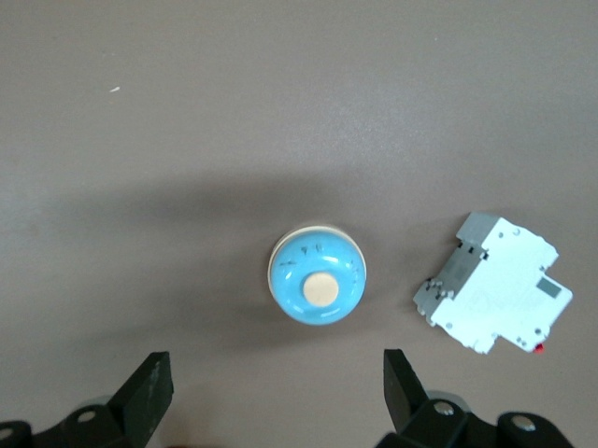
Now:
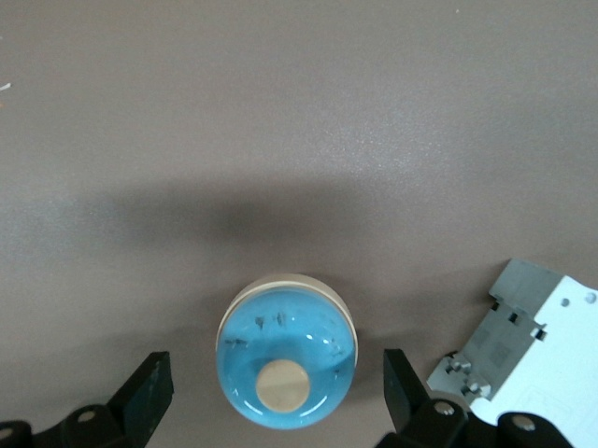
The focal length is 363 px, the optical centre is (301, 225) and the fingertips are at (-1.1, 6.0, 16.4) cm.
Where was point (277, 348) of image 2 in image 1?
[317, 265]
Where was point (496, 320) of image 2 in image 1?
[460, 253]
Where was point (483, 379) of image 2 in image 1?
[449, 288]
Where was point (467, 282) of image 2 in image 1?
[441, 228]
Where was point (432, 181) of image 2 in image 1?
[417, 157]
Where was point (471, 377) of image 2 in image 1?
[442, 289]
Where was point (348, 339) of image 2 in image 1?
[361, 262]
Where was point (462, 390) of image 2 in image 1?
[436, 296]
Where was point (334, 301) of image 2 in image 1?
[350, 239]
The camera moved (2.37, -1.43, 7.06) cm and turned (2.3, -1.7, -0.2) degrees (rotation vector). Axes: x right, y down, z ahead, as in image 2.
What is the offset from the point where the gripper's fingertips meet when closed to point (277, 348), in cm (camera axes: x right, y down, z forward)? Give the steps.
Match in image 1: (317, 265)
Lens distortion: small
Corrected for the turn = (317, 265) rotated by (-2.3, 1.7, 0.2) degrees = (328, 280)
Parallax in y = 280 - 348 = -68 px
Pixels from centre = 280 - 225 = 55 px
Depth = (focal length * move down - pixels from centre * move ahead) / parallax = (363 * (-1.43) - 55 * 7.06) / (-68) = (-519.09 - 388.3) / (-68) = -907.39 / (-68) = 13.3 cm
Right of the camera = (x - centre x) * depth / focal length = (277 - 301) * 13.3 / 363 = -0.9 cm
Down from the camera = (y - centre y) * depth / focal length = (348 - 225) * 13.3 / 363 = 4.5 cm
From the fingertips = (right, down, depth) - fingertips = (-0.9, 4.5, 13.3) - (-1.1, 6.0, 16.4) = (0.2, -1.5, -3.1) cm
Between the fingers? maybe
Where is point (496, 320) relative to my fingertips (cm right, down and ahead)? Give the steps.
Match in image 1: (460, 253)
Lens distortion: small
Corrected for the turn = (460, 253) rotated by (-2.3, 1.7, 0.2) degrees = (474, 269)
Parallax in y = 269 - 320 = -51 px
Pixels from centre = 269 - 225 = 44 px
Depth = (focal length * move down - pixels from centre * move ahead) / parallax = (363 * (-1.43) - 44 * 7.06) / (-51) = (-519.09 - 310.64) / (-51) = -829.73 / (-51) = 16.3 cm
Right of the camera = (x - centre x) * depth / focal length = (496 - 301) * 16.3 / 363 = 8.8 cm
Down from the camera = (y - centre y) * depth / focal length = (320 - 225) * 16.3 / 363 = 4.3 cm
From the fingertips = (right, down, depth) - fingertips = (8.8, 4.3, 16.3) - (-1.1, 6.0, 16.4) = (9.9, -1.7, -0.1) cm
Between the fingers? no
